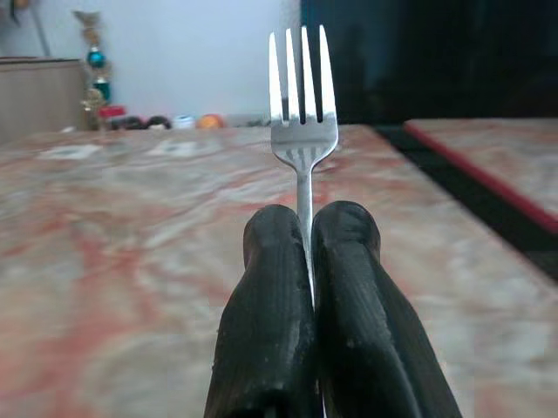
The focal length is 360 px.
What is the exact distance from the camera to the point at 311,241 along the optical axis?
9.6cm

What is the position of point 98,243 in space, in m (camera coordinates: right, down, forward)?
(-0.200, 0.036, 0.383)

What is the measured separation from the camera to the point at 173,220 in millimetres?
429

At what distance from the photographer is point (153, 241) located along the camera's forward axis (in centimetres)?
38.2

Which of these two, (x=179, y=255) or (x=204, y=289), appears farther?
(x=179, y=255)

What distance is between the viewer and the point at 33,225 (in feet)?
1.40

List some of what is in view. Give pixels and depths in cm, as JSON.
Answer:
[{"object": "fork", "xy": [304, 139], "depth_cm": 12.5}]

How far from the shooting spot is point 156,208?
46.2cm

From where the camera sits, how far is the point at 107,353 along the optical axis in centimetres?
24.3

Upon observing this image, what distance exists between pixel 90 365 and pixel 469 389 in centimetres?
24.3

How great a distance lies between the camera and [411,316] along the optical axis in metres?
0.07

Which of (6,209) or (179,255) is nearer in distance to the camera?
(179,255)

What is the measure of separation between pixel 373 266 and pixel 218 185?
18.99 inches

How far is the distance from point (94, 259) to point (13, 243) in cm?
11.4

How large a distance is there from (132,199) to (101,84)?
1082 mm

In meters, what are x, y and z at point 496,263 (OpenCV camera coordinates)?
(0.207, 0.051, 0.338)

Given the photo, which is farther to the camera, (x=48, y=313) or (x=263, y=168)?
(x=263, y=168)

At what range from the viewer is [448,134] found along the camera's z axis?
79.8 centimetres
